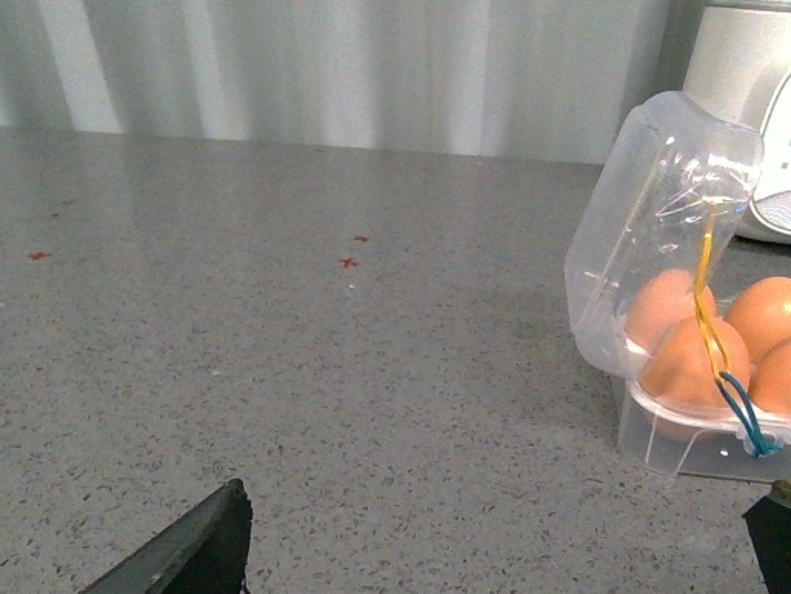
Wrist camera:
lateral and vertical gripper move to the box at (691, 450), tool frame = Right 0.09 meters and down 0.08 meters.
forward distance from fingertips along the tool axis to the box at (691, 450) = 0.12 meters.
